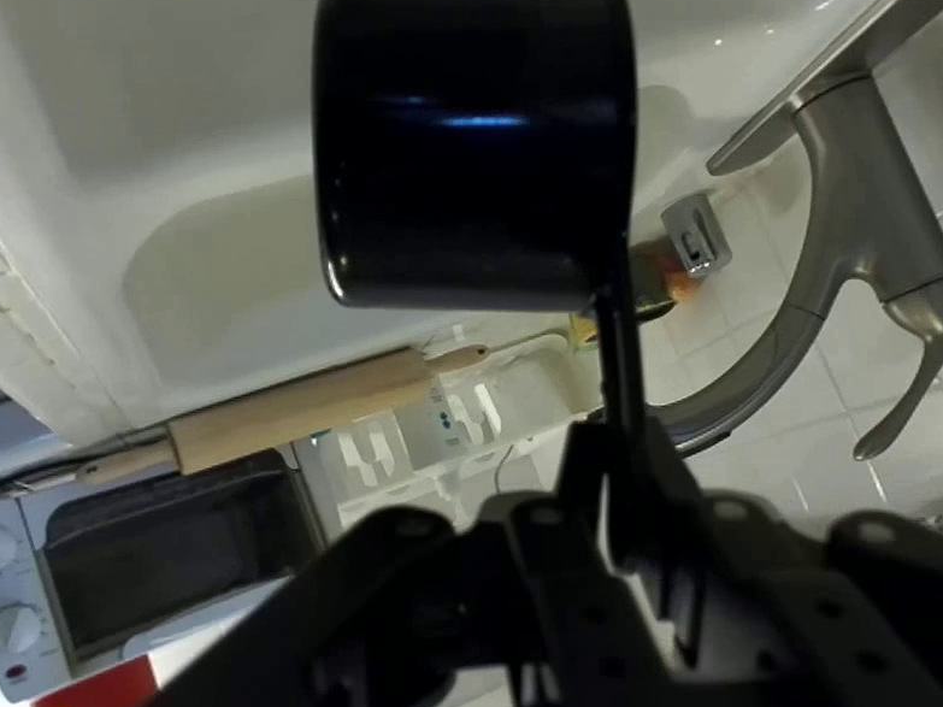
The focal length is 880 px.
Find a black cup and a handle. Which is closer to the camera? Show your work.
Black cup: at (472, 66), depth ≈ 14.3 cm
Handle: at (927, 311), depth ≈ 55.8 cm
Comparison: 14.3 < 55.8
Closer: black cup
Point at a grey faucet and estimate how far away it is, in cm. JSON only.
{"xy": [873, 241], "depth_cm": 56.6}
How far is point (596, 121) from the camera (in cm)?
14.2
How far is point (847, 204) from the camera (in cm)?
57.5
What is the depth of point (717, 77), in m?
0.582
